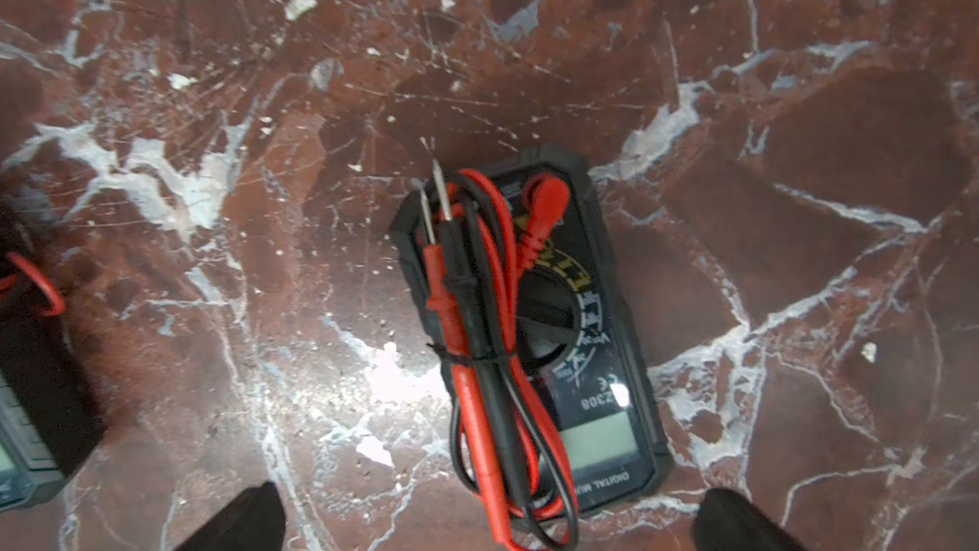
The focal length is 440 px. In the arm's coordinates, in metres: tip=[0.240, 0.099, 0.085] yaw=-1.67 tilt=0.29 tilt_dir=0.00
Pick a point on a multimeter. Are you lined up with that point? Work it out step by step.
Multimeter: at (552, 308)
Going straight down, the gripper lands at: (492, 416)
Offset right in the image: about 0.019 m
Offset up in the image: about 0.026 m
Image right, in the arm's axes = (cos(yaw), sin(yaw)) = (cos(-1.67), sin(-1.67)) = (-0.099, -0.995)
Image up, in the arm's axes = (-sin(yaw), cos(yaw)) = (0.995, -0.099)
Move = offset right * image right + offset up * image up = 0.019 * (-0.099, -0.995) + 0.026 * (0.995, -0.099) = (0.024, -0.021) m
Target = tip + move = (0.240, 0.099) + (0.024, -0.021) = (0.264, 0.078) m
Distance to move = sqrt(0.024^2 + (-0.021)^2) = 0.032 m
Lined up (within 0.02 m)? 0.032 >= 0.02, so no
